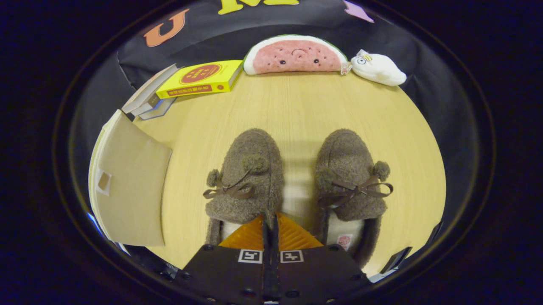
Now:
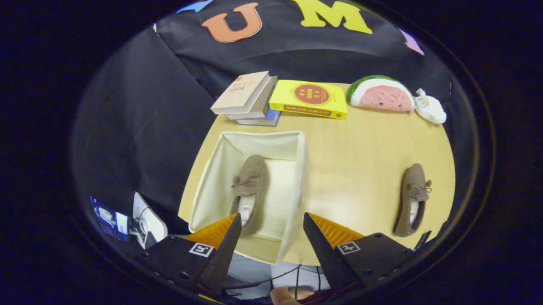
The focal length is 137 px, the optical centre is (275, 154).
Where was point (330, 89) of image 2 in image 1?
[225, 64]
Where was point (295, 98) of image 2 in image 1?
[180, 81]
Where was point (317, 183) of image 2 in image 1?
[172, 174]
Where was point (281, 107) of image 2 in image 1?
[166, 94]
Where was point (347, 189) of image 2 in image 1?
[202, 183]
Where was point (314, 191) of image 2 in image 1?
[169, 184]
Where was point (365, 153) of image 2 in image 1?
[241, 127]
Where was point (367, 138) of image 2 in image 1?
[253, 106]
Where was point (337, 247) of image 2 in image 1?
on the gripper
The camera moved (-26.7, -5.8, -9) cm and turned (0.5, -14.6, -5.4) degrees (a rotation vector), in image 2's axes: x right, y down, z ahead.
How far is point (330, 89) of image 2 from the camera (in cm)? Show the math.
Same point in image 1: (225, 64)
Lens distortion: too large to triangulate
Depth by eye ≈ 45.3 cm
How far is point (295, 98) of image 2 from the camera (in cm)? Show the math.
Same point in image 1: (180, 81)
Lens distortion: too large to triangulate
Depth by eye ≈ 44.0 cm
